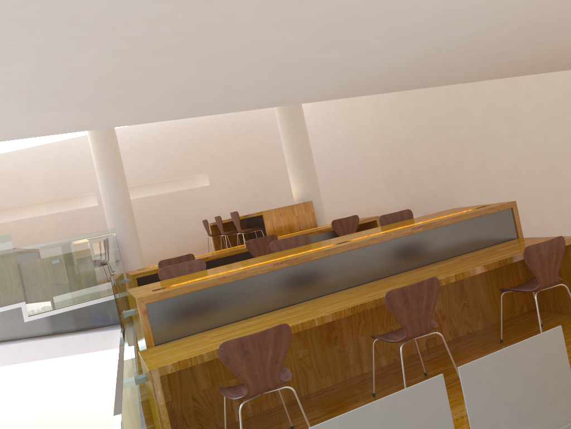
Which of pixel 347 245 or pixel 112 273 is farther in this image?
pixel 347 245

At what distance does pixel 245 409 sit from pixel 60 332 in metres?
3.58

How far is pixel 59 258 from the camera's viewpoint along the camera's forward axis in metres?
5.69

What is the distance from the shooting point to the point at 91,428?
9.06 metres

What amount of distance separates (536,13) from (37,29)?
95cm

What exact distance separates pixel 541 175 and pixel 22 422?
9064 millimetres

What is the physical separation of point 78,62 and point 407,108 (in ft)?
23.5

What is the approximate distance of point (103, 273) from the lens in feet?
19.3

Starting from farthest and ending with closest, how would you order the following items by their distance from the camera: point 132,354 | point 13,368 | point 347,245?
1. point 13,368
2. point 347,245
3. point 132,354

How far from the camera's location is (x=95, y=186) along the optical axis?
369 inches

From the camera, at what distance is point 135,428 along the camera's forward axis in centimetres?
193

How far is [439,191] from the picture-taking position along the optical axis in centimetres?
718

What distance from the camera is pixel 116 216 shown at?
25.2 feet

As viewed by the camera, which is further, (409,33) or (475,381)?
(475,381)

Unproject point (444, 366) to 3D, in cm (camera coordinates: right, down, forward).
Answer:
(107, 102, 333)

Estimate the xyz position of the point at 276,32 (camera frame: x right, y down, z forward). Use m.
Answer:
(-0.02, -0.30, 0.83)

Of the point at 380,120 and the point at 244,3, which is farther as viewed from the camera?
the point at 380,120

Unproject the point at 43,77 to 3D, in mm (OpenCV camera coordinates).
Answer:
(-393, -222, 803)

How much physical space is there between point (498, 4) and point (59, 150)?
948 centimetres

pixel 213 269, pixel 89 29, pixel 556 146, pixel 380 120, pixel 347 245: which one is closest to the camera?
pixel 89 29

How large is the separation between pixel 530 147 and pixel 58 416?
8.76m

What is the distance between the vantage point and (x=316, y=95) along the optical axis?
4.51 ft

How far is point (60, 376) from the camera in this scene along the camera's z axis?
8927 millimetres
